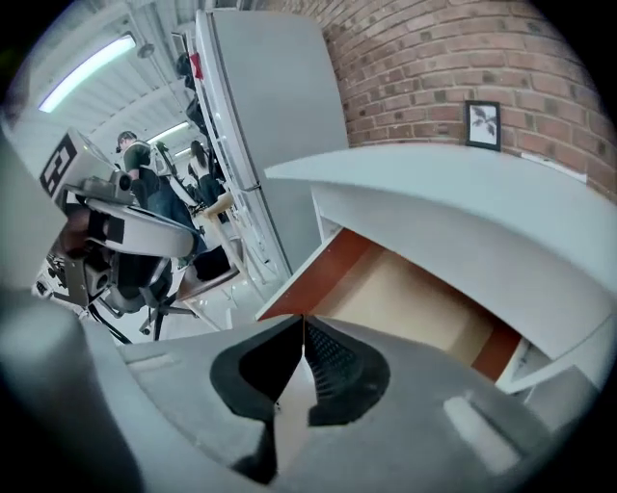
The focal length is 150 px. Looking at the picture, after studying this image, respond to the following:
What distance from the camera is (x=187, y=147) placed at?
11.529 feet

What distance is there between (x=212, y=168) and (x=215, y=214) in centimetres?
63.9

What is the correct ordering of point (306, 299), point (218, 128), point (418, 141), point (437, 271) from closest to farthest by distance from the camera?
point (437, 271) < point (306, 299) < point (418, 141) < point (218, 128)

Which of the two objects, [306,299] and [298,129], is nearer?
[306,299]

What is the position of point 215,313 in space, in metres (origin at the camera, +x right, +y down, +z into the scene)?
(-0.787, 0.588, 1.088)

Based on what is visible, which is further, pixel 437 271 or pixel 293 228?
pixel 293 228

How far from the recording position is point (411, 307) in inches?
7.81

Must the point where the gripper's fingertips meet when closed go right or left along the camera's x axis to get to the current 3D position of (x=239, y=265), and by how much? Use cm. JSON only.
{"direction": "left", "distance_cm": 25.8}

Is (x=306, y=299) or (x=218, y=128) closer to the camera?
(x=306, y=299)

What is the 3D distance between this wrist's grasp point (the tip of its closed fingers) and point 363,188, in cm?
12.1

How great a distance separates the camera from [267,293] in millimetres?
998

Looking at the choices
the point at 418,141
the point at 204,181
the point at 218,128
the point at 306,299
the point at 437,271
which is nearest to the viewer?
the point at 437,271

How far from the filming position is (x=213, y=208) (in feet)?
1.426

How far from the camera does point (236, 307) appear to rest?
1060 millimetres

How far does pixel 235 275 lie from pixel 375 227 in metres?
0.568

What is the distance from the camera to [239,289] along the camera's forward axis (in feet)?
3.897

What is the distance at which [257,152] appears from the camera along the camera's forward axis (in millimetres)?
464

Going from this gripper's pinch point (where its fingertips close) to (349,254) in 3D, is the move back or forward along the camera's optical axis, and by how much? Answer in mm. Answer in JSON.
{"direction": "forward", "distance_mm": 184}

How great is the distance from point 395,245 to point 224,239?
51.9 cm

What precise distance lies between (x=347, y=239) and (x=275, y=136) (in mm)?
487

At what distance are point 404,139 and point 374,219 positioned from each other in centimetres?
60.7

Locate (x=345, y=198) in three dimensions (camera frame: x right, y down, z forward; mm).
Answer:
(45, -53, 155)

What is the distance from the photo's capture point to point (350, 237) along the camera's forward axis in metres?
0.274

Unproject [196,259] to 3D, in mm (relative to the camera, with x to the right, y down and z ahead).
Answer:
(-600, 73, 688)

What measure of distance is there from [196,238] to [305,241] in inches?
24.43

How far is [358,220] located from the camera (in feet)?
0.502

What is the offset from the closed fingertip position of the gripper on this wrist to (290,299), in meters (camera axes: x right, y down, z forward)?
(-0.021, 0.048, 0.156)
